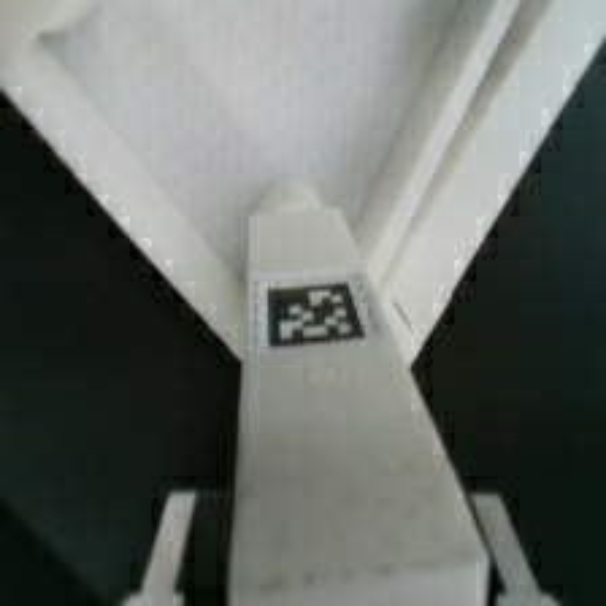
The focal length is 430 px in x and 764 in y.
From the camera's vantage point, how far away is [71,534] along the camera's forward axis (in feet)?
0.639

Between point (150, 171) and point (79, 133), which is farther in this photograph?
point (150, 171)

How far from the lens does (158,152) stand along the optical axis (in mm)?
166

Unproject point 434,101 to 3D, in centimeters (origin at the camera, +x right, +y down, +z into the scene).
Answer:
(4.7, -4.1, 15.9)

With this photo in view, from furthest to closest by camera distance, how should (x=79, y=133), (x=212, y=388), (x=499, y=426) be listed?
(x=499, y=426)
(x=212, y=388)
(x=79, y=133)

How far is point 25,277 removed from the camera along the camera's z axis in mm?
171

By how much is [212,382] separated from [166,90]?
7.1cm

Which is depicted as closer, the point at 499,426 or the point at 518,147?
the point at 518,147

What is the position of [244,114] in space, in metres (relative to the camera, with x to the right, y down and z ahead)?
(-0.024, -0.040, 0.167)

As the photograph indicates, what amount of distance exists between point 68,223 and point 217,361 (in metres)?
0.066

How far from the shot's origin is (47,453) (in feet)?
0.610

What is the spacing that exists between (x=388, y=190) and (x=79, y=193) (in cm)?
12.0

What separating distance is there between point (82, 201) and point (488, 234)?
0.170 meters

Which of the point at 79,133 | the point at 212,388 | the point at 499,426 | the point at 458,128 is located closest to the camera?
the point at 79,133

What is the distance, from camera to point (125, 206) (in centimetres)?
14.3

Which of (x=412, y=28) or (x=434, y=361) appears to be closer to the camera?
(x=412, y=28)

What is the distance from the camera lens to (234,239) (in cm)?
17.6

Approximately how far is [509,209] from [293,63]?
102 mm

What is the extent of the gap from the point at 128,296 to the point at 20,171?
4.6 centimetres

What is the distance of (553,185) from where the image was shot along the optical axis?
0.624 ft

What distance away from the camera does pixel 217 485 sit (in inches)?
7.82

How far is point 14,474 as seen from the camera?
0.611ft

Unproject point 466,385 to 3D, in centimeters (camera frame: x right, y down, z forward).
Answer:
(7.6, 2.4, 20.5)
